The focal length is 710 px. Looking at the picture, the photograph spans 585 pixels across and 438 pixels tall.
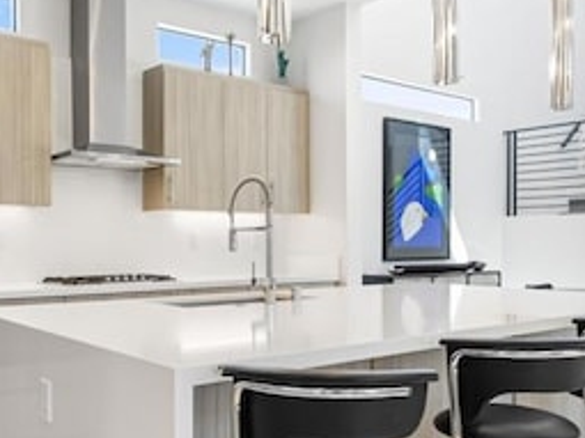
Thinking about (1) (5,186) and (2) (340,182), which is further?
(2) (340,182)

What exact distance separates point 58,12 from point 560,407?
163 inches

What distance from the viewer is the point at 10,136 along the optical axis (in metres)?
4.42

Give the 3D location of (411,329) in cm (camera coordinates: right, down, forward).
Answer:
(36, 34, 220)

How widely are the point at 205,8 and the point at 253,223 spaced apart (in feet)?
6.03

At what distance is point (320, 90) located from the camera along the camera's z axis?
20.1 feet

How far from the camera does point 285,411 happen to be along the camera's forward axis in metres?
1.53

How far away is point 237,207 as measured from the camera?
581 cm

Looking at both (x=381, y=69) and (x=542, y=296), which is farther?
(x=381, y=69)

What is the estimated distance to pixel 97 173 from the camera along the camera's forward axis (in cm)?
519

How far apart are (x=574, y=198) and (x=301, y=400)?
839 centimetres

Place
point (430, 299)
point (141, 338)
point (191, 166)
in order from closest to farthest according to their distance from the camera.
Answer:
1. point (141, 338)
2. point (430, 299)
3. point (191, 166)

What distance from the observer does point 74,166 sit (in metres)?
5.02

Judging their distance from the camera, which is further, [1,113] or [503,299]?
[1,113]

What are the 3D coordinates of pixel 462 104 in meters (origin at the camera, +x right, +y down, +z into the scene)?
(1.95, -1.31, 8.43)

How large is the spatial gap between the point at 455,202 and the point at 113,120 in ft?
14.7

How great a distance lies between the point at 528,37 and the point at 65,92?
6.42 meters

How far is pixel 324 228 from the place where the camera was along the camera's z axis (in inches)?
239

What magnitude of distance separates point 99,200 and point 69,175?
11.5 inches

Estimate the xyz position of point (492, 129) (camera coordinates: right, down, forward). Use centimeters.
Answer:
(239, -106, 879)

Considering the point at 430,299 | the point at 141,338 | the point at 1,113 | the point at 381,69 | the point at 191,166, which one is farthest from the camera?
the point at 381,69

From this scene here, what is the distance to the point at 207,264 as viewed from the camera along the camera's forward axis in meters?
5.81

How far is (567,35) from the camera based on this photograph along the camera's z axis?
323 centimetres
